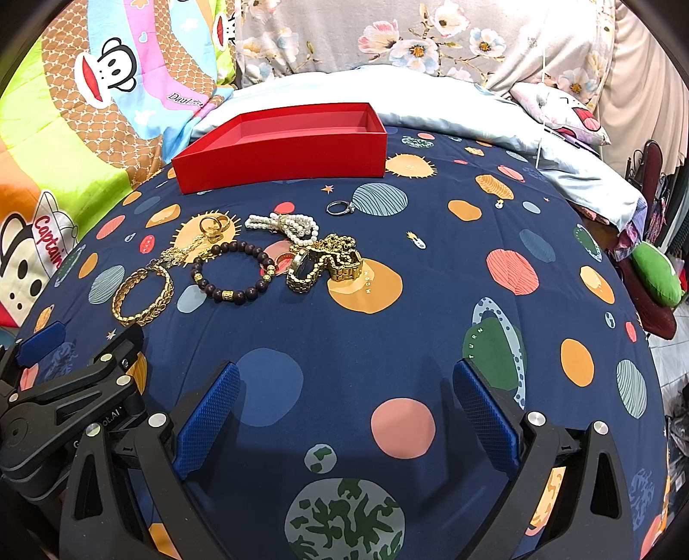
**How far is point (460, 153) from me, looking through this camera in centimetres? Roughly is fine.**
34 centimeters

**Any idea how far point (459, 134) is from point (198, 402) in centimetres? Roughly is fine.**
54 centimeters

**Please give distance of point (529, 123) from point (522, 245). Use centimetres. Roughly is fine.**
77 centimeters

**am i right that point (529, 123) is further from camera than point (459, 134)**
yep

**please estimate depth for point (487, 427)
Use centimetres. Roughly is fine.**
7 centimeters

